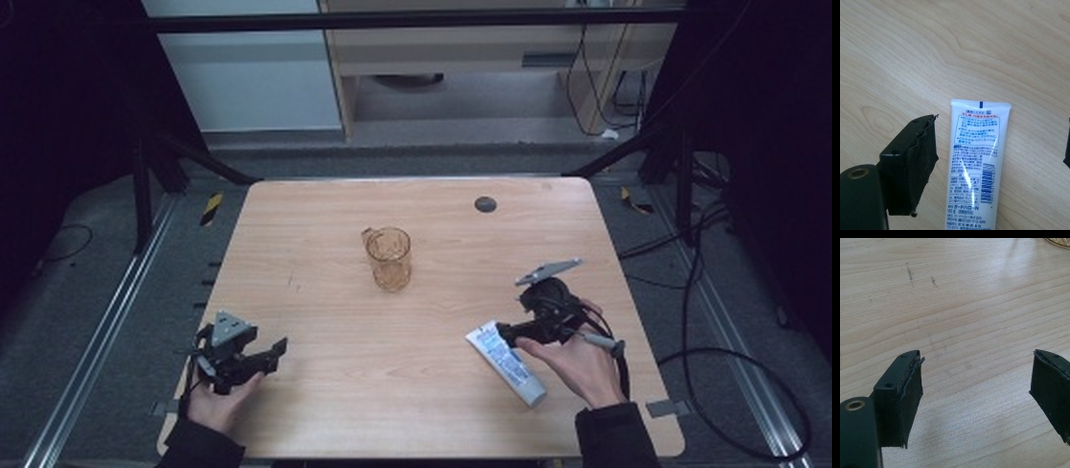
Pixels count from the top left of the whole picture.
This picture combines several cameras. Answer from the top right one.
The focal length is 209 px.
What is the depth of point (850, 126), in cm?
21.6
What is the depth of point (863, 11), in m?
0.26
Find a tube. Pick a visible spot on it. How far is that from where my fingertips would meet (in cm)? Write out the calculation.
Where the fingertips would meet: pixel (999, 130), depth ~ 11.2 cm
Tube: pixel (977, 162), depth ~ 18.3 cm
Forward = object depth - fingertip depth = 18.3 - 11.2 = 7.1 cm
Right of the fingertips ~ -1.4 cm
Down from the fingertips ~ 3.3 cm
Distance = sqrt(forward**2 + right**2 + down**2) = sqrt(7.1**2 + (-1.4)**2 + 3.3**2) = 8.0 cm
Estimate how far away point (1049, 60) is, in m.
0.23
